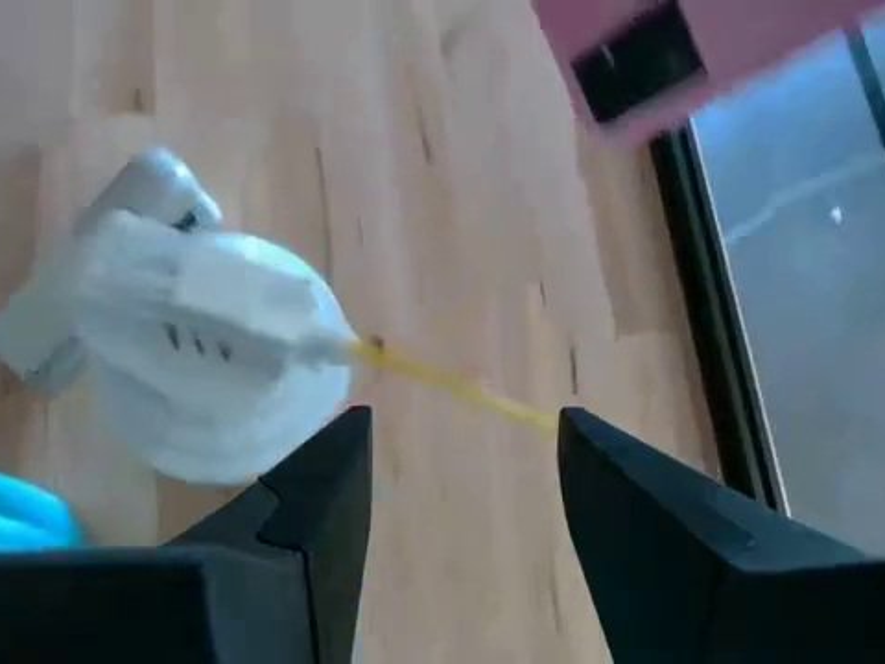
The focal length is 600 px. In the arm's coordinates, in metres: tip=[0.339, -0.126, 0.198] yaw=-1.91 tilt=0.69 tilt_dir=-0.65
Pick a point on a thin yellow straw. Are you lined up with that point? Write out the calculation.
Thin yellow straw: at (542, 417)
Going straight down, the gripper lands at: (342, 487)
Offset right in the picture ≈ 0.115 m
Offset up in the picture ≈ 0.041 m
Picture right, in the arm's axes = (cos(yaw), sin(yaw)) = (cos(-1.91), sin(-1.91)) = (-0.333, -0.943)
Picture up, in the arm's axes = (-sin(yaw), cos(yaw)) = (0.943, -0.333)
Move = offset right × picture right + offset up × picture up = 0.115 × (-0.333, -0.943) + 0.041 × (0.943, -0.333) = (0.000, -0.122) m
Target = tip + move = (0.339, -0.126) + (0.000, -0.122) = (0.339, -0.248) m
Length of the move = √(0.000² + (-0.122)²) = 0.122 m
Lined up (within 0.02 m)? 0.122 ≥ 0.02, so no
